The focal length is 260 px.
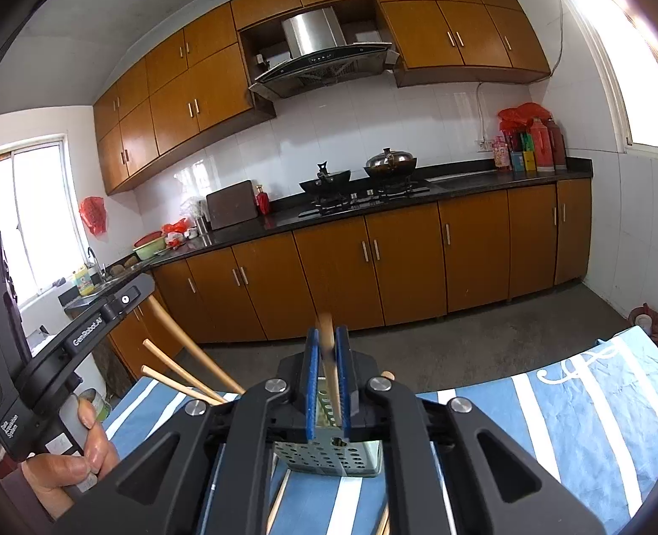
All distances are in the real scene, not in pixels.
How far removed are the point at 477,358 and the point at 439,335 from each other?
0.298m

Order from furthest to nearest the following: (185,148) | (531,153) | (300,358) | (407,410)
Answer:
(185,148) → (531,153) → (300,358) → (407,410)

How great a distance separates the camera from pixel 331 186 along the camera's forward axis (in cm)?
142.7

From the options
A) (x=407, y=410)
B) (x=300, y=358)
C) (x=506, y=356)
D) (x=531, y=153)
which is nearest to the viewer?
(x=407, y=410)

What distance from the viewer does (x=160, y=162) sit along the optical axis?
5.310 feet

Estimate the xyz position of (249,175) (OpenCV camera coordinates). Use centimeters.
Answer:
(-60.7, -70.9, 185.4)

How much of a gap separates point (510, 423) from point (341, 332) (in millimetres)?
347

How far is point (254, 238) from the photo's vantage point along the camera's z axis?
4.613ft

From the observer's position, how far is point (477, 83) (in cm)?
133.5

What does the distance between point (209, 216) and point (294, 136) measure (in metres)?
0.921

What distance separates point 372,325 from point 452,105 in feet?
5.361

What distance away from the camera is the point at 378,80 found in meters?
1.469

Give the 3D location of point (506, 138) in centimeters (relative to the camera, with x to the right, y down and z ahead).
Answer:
(125.8, -91.7, 136.7)

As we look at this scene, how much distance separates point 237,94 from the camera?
1.280 metres

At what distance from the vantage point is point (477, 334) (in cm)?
126.5

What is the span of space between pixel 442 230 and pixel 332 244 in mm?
586

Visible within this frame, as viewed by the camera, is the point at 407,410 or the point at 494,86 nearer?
the point at 407,410

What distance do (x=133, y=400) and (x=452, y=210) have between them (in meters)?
1.487

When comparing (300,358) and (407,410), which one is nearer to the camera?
(407,410)

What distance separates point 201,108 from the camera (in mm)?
1330

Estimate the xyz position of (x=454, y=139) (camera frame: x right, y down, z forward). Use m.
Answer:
(0.894, -0.910, 1.542)

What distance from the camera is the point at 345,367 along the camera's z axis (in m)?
0.088

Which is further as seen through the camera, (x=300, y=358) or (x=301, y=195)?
(x=301, y=195)
